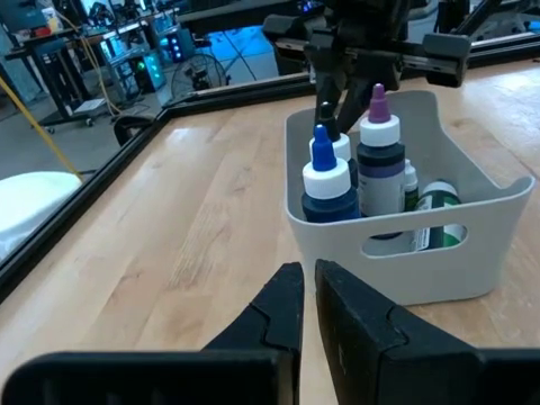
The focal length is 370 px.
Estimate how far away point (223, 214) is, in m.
0.385
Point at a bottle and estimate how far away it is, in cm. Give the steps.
Position in the image: (331, 206)
Endpoints: (302, 177), (348, 170)
Size in pixels = √((348 − 302)² + (177 − 170)²) = 47 px
Actual size ≈ 2.7 cm
Distance = focal length × actual size / size in pixels = 370 × 2.7 / 47 = 21.3 cm
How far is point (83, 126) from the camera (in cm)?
391.2
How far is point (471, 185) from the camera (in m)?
0.267
